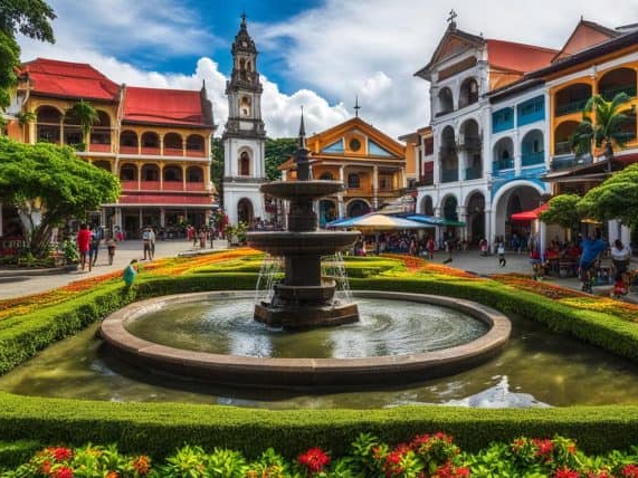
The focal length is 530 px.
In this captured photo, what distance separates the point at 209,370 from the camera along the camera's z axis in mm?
6617

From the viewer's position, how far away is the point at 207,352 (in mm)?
7876

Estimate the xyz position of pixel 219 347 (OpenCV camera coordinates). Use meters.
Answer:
(-1.52, 1.66, 8.13)

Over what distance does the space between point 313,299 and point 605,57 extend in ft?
70.7

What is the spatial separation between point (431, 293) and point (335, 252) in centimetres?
418

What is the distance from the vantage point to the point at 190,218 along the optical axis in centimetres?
4740

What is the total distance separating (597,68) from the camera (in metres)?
24.7

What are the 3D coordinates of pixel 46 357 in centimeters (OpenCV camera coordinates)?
(-410, 179, 802)

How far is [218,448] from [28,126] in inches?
1640

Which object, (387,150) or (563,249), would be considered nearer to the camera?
(563,249)

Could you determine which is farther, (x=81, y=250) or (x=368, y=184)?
(x=368, y=184)

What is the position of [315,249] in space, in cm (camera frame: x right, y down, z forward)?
(-6, 19, 954)

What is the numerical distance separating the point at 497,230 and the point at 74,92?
113 feet

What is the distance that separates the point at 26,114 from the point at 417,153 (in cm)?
3059

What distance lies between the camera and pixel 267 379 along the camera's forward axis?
6.45 metres

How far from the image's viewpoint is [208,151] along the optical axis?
4858 centimetres

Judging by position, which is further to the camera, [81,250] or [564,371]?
[81,250]

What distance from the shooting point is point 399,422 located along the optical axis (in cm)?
440

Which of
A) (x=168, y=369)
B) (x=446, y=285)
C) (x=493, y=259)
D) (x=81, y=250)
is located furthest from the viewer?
(x=493, y=259)

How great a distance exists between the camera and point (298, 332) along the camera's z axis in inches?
367

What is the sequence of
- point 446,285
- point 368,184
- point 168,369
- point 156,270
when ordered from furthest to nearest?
point 368,184
point 156,270
point 446,285
point 168,369

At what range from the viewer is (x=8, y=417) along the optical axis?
14.8ft

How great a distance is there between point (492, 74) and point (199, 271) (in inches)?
979
